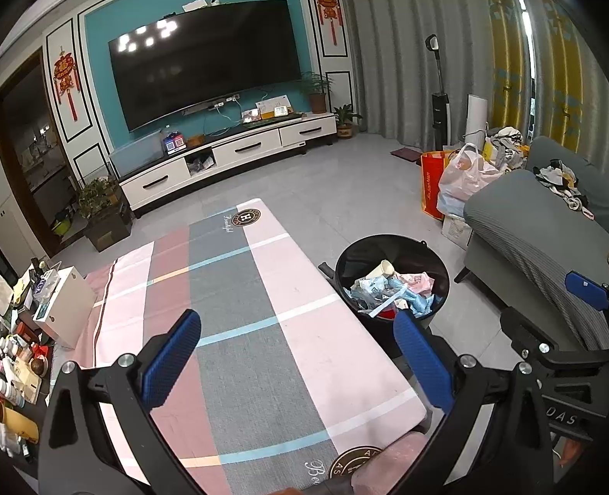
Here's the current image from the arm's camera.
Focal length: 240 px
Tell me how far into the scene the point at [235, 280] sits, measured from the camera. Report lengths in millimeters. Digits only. 472
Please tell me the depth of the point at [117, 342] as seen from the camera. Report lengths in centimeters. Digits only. 36.1
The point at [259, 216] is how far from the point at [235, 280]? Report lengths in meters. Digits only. 0.226
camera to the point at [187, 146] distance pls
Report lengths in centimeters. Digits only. 165.9
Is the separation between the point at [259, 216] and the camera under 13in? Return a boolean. False
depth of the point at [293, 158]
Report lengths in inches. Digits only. 82.3
